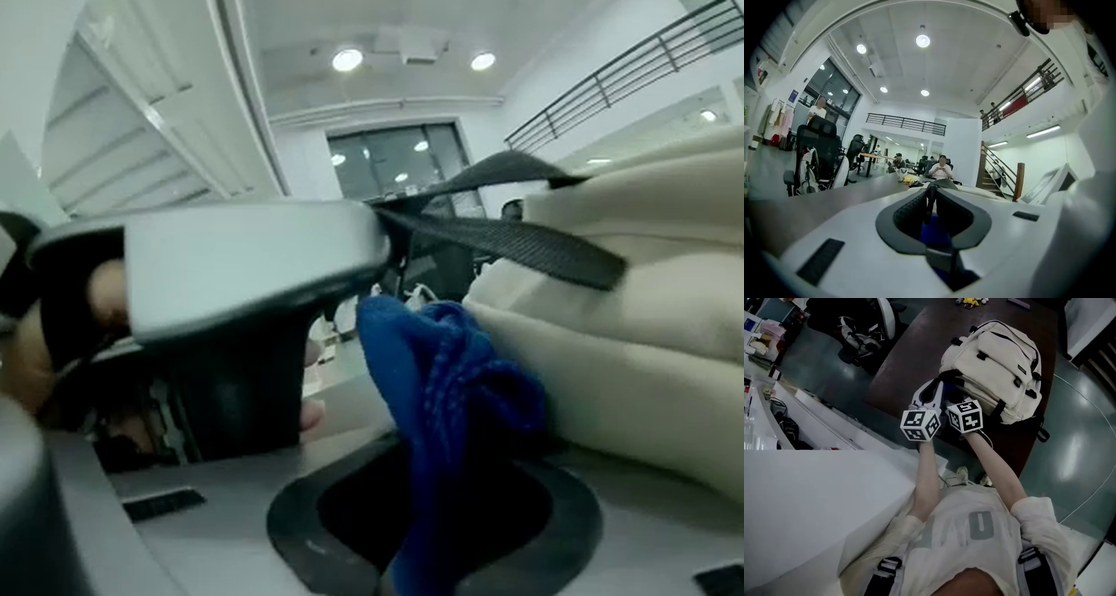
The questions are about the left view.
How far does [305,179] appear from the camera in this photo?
5.280 m

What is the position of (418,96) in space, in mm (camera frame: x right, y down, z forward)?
(848, -4766, 5139)

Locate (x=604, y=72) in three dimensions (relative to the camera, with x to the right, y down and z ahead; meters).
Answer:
(4.016, -4.372, 2.582)

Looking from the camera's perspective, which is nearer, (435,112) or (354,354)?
(354,354)

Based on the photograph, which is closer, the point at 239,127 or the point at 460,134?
the point at 239,127

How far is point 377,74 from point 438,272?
19.432ft

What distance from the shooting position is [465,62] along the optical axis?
4.524 m

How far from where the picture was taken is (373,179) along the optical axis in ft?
18.851

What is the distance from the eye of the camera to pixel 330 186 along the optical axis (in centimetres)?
534.2

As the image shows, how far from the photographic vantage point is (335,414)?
1.260 feet

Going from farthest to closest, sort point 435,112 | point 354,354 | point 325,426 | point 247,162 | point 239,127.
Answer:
point 435,112 > point 354,354 > point 247,162 > point 239,127 > point 325,426

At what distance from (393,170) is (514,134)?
11.199ft

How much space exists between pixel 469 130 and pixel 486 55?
1968 mm

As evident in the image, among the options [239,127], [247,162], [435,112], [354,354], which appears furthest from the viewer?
[435,112]

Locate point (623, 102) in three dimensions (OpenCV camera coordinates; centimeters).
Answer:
(424.5, -366.2, 251.1)

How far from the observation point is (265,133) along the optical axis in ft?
7.728

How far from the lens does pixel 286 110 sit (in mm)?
4988

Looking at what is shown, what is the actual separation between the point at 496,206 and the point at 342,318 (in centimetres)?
460.7

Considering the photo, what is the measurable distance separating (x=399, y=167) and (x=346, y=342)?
4201 mm

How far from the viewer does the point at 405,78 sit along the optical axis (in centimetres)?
483.1

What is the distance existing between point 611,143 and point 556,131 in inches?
50.41

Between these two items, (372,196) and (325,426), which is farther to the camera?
(372,196)

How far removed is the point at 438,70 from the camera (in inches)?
184.76
